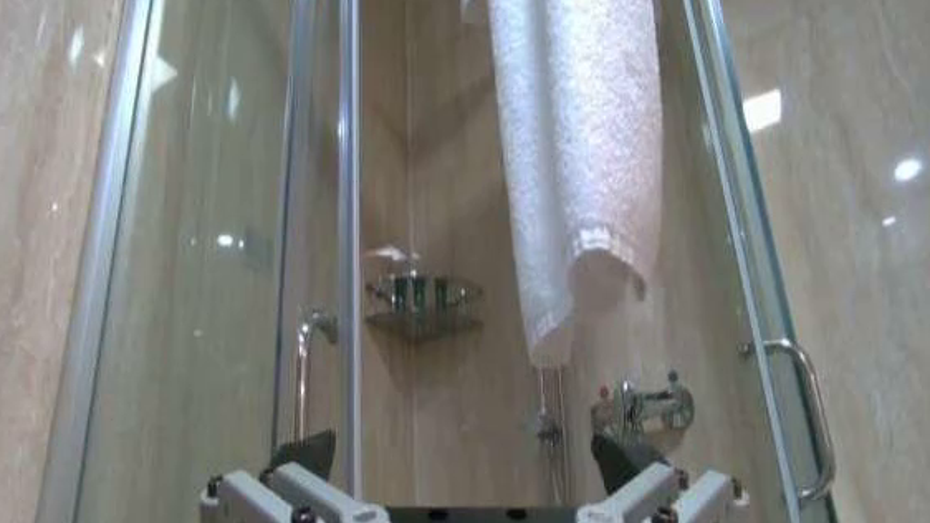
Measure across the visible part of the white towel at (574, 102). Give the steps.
Actual size ~ 14.6 cm
Edges: (500, 117), (659, 86)
Size in pixels = sqrt((659 - 500)**2 + (117 - 86)**2) = 162 px
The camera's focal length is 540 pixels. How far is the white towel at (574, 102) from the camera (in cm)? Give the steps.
Distance = focal length * actual size / size in pixels = 540 * 14.6 / 162 = 48.7 cm
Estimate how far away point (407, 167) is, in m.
1.640
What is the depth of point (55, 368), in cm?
71.4
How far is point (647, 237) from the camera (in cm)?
40.4
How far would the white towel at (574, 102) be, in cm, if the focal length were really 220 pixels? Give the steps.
Distance = focal length * actual size / size in pixels = 220 * 14.6 / 162 = 19.8 cm
